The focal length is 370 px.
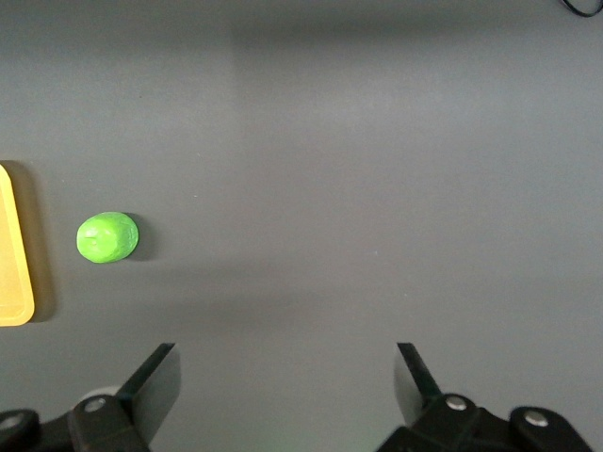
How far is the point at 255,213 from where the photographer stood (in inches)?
22.31

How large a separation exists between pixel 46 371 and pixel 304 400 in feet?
1.48

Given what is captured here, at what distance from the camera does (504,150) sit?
1.772ft

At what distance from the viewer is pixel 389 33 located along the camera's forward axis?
51.2 centimetres

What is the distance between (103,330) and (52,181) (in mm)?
258

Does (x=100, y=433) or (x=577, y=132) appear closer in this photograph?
(x=100, y=433)

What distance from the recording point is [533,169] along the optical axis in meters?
0.55

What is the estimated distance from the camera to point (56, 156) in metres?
0.56

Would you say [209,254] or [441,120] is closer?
[441,120]

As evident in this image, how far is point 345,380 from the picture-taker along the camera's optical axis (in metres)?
0.62

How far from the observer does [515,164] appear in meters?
0.54

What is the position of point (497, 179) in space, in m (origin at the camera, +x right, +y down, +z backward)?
(0.294, -0.073, -0.549)

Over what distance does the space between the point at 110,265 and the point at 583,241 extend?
753 mm

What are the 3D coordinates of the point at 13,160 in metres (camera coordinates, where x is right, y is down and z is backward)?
(-0.448, -0.103, -0.558)

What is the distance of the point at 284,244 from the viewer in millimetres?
575

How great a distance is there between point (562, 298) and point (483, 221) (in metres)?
0.19

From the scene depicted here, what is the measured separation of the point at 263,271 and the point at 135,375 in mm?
459

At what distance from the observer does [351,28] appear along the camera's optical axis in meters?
0.51

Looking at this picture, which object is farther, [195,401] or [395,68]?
[195,401]

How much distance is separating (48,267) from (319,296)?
446mm

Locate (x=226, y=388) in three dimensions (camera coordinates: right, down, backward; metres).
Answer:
(-0.134, 0.279, -0.628)

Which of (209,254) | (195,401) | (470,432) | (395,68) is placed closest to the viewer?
(470,432)

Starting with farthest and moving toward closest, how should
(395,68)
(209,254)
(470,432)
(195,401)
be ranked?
(195,401)
(209,254)
(395,68)
(470,432)
